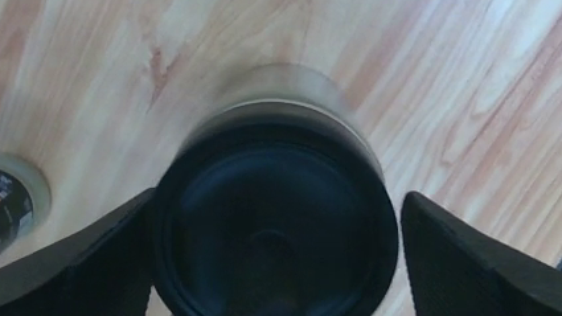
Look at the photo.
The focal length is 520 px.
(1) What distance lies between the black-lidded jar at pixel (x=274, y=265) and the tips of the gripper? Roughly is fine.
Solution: I'd put it at 0.05 m.
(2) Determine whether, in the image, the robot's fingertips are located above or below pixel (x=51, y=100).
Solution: The robot's fingertips appear below pixel (x=51, y=100) in the image.
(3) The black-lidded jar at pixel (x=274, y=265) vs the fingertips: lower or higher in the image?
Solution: In the image, the black-lidded jar at pixel (x=274, y=265) appears lower than the fingertips.
